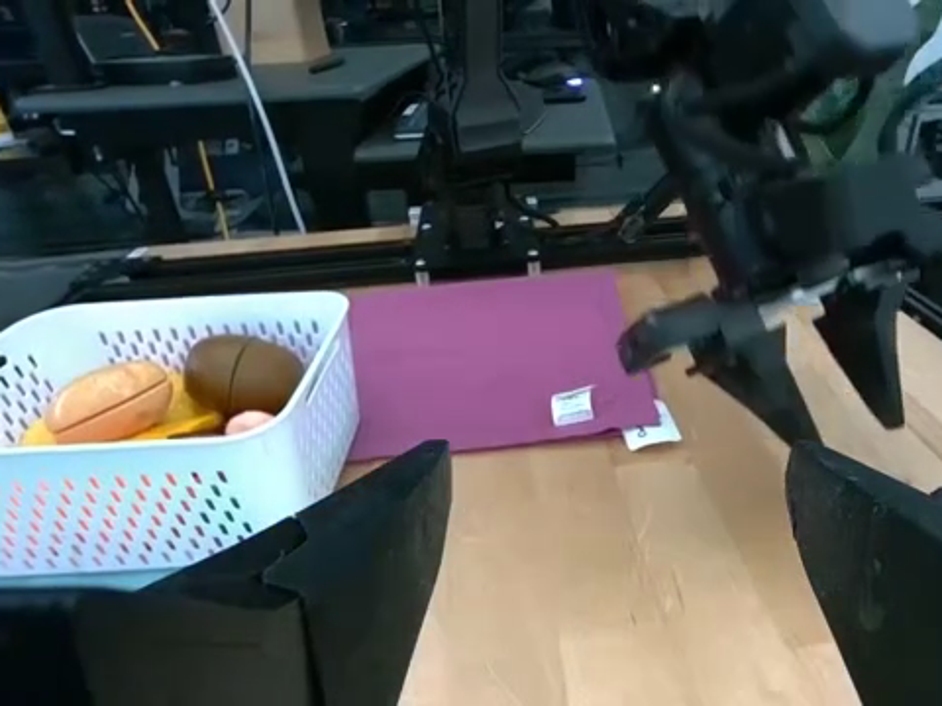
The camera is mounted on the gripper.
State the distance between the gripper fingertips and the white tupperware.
0.316 m.
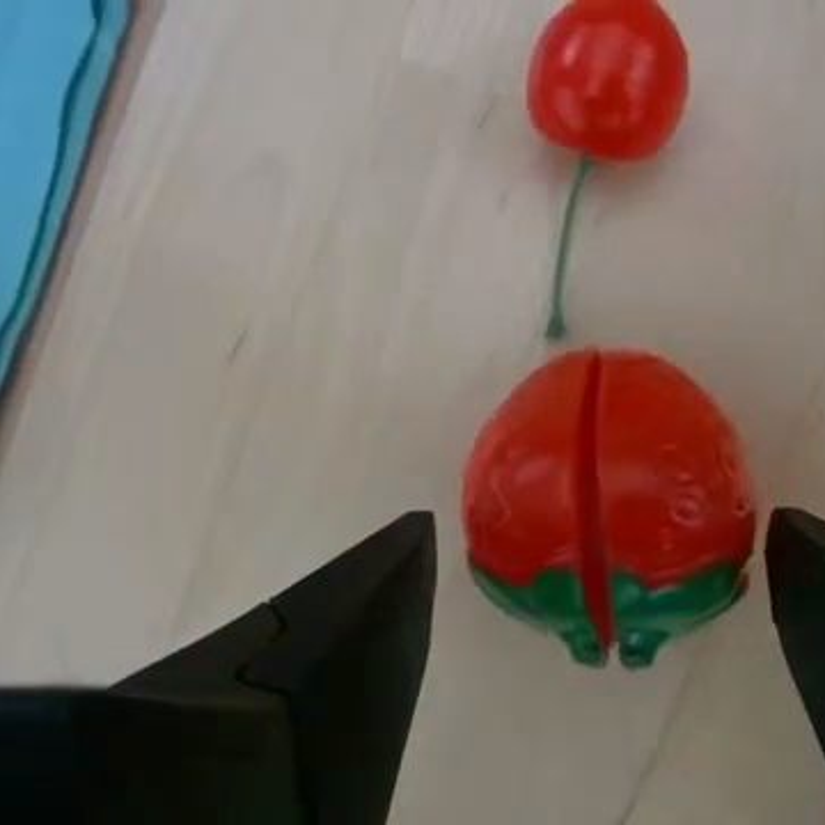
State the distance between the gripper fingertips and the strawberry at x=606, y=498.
0.018 m.
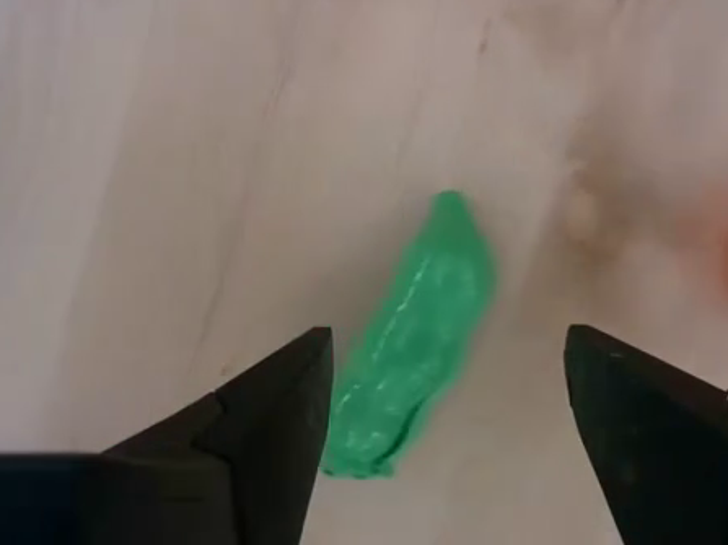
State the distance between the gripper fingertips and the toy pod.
0.034 m.
